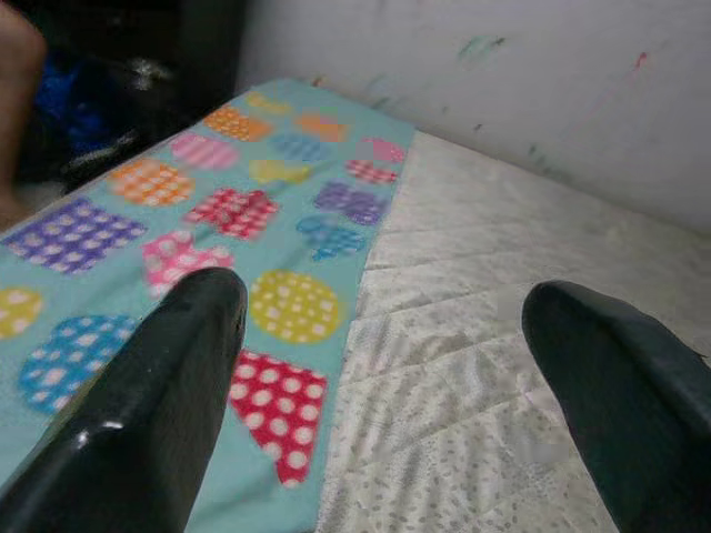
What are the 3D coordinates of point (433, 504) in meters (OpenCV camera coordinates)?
(0.075, 0.244, 0.460)

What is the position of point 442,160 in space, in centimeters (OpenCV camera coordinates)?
(23.5, -29.9, 128.4)

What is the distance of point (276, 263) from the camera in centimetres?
68.6

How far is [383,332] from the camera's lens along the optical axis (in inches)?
25.33

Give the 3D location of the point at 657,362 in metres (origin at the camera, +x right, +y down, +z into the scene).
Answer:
(0.044, 0.014, 0.066)

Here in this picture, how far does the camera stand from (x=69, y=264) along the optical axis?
1.861 ft

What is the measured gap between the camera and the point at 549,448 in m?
0.558

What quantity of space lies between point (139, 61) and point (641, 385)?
4.498ft

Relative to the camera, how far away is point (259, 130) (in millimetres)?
1055

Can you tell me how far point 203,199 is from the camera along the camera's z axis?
77.2cm

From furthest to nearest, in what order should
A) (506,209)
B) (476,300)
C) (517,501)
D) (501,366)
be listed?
(506,209)
(476,300)
(501,366)
(517,501)

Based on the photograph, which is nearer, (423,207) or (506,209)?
(423,207)

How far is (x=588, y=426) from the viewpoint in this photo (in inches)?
3.15

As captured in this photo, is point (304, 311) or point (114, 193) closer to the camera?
point (304, 311)

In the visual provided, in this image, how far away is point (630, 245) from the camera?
3.918 ft

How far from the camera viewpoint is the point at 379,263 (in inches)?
30.66

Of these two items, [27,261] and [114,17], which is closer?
[27,261]

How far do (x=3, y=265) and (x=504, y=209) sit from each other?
1.000 meters

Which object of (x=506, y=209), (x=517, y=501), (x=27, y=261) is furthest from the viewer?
(x=506, y=209)

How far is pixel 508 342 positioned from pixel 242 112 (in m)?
0.820

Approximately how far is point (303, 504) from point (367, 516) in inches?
2.48

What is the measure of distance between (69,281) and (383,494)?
442 millimetres
